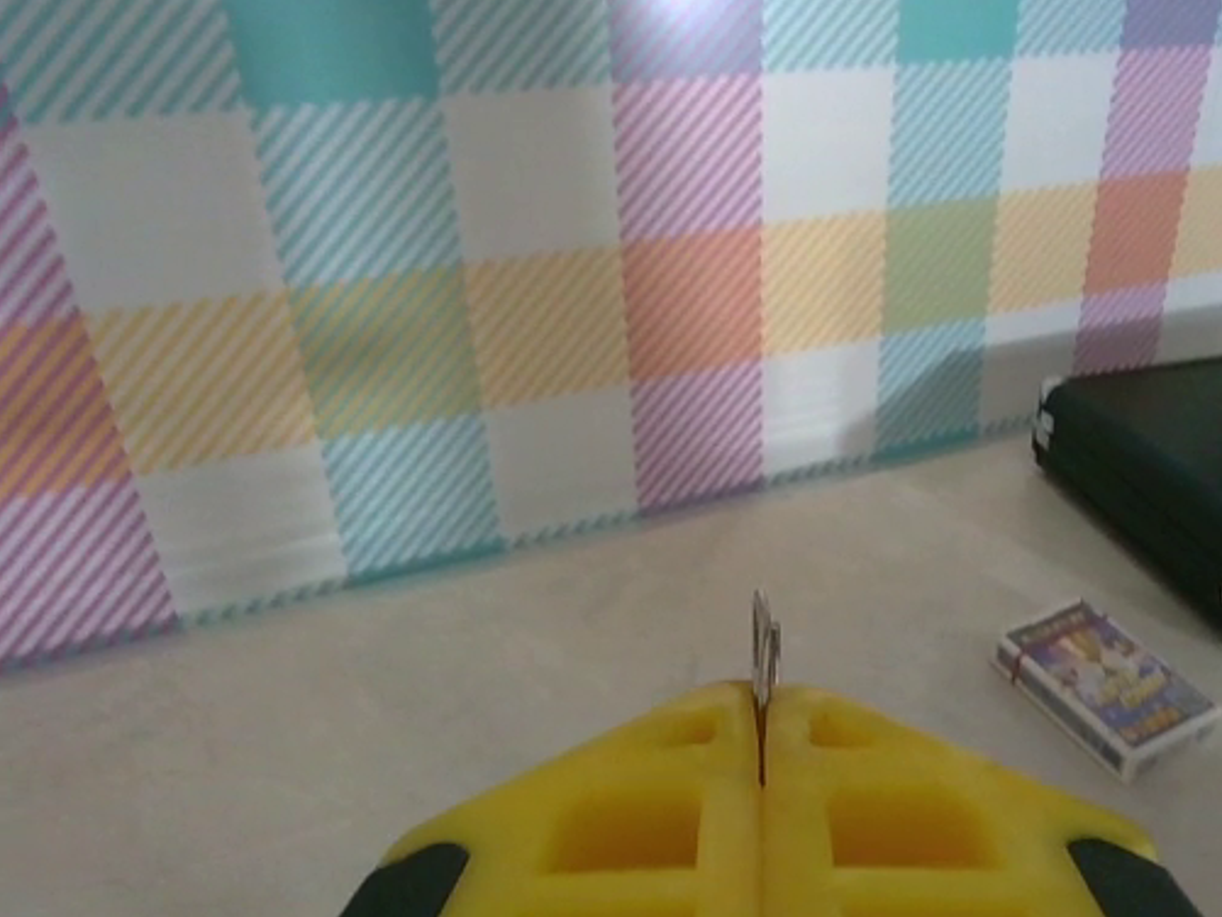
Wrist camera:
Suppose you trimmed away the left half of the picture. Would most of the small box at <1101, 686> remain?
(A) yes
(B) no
(A)
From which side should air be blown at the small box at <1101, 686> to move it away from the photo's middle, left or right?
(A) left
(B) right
(A)
